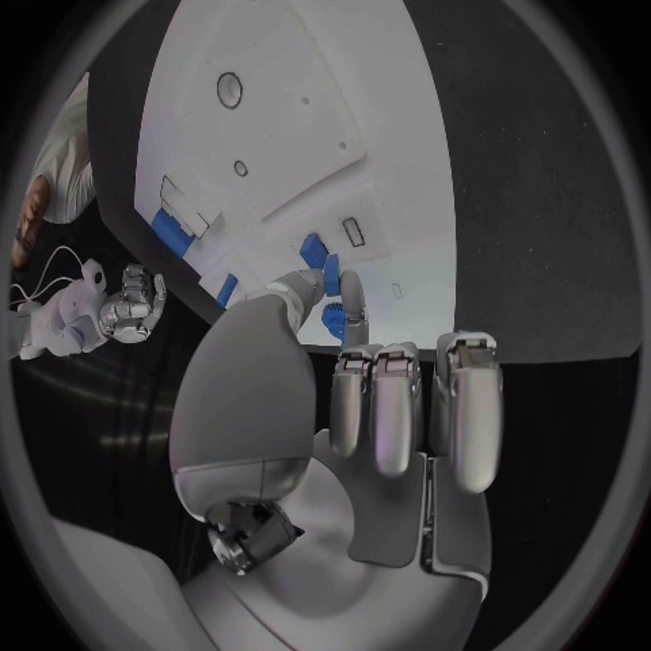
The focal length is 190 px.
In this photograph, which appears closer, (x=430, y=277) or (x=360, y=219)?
(x=360, y=219)

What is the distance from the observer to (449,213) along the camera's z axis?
0.109 metres

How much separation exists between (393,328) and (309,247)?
0.146 meters

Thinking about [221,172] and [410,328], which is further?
[410,328]

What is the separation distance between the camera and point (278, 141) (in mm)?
97

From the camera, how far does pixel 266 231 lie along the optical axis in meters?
0.171

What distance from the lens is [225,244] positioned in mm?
201

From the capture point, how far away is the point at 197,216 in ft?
0.493

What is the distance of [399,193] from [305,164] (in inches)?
2.65

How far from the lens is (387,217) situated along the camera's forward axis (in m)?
0.127

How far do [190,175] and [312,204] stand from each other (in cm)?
12.2

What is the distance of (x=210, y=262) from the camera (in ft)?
0.773

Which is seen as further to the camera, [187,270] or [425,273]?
[187,270]

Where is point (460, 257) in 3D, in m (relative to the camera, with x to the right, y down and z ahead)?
(0.117, -0.049, 0.132)

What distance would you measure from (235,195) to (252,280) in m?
0.106

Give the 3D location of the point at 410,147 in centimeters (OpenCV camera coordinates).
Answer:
(5.1, -8.9, 8.6)

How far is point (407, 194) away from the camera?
4.31 inches
